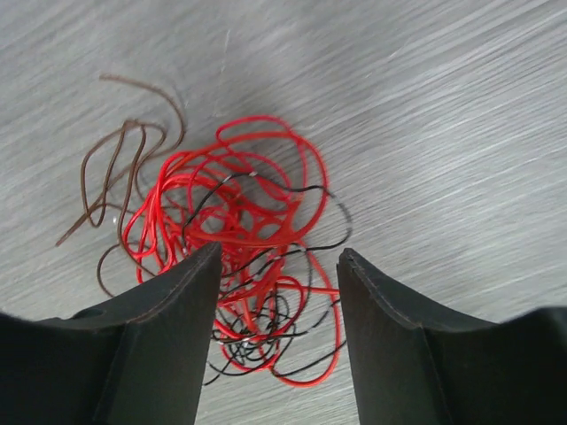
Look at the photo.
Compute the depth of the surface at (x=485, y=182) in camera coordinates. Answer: That's 7.8 in.
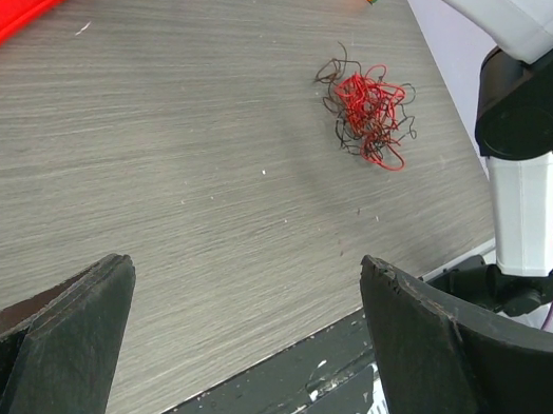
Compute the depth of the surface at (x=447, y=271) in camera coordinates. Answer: That's 24.6 in.
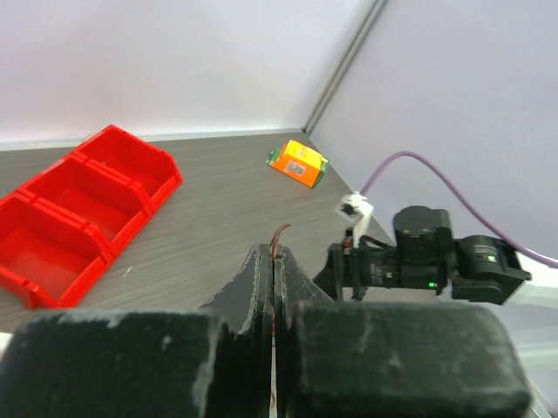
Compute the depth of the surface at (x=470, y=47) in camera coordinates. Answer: That's 29.8 in.
